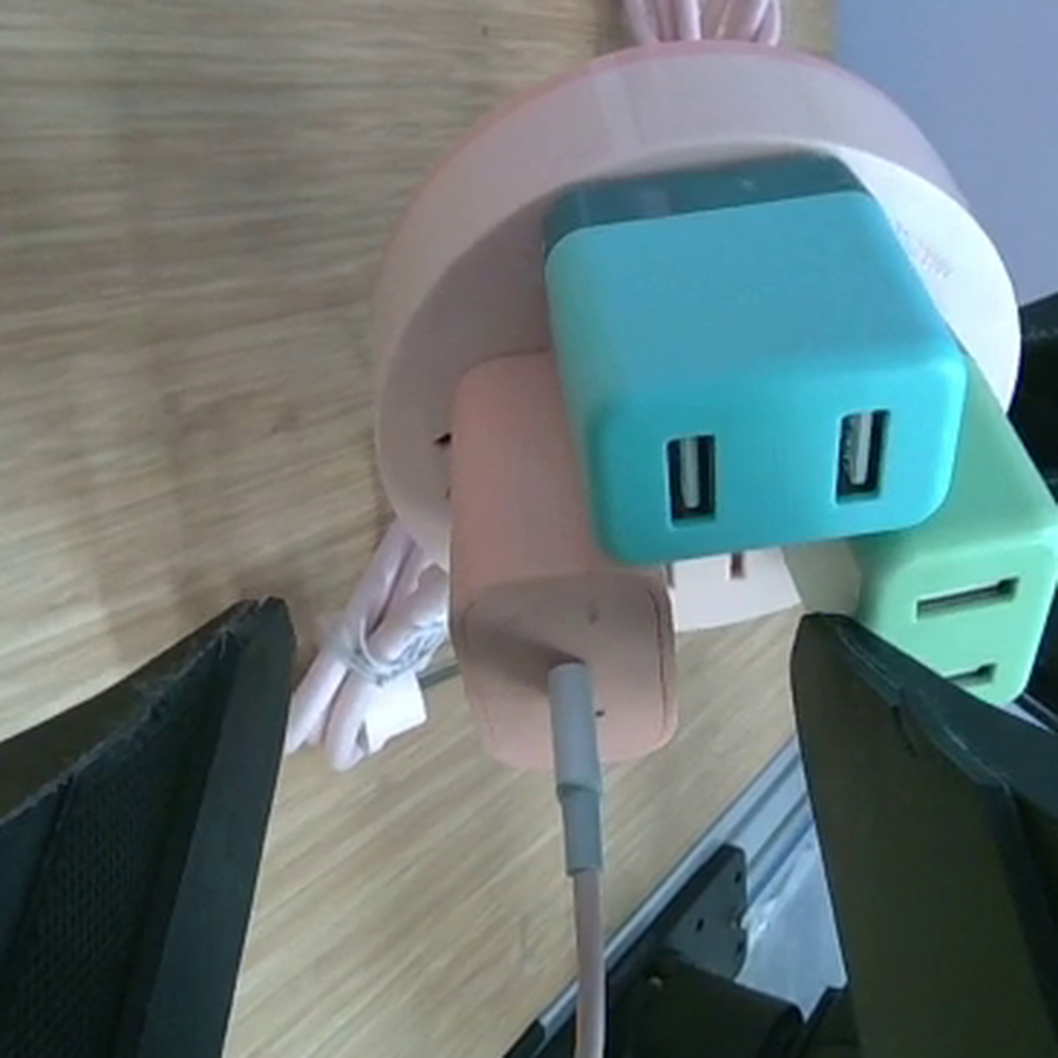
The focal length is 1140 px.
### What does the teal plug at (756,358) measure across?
1.6 inches

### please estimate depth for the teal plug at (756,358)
4.6 inches

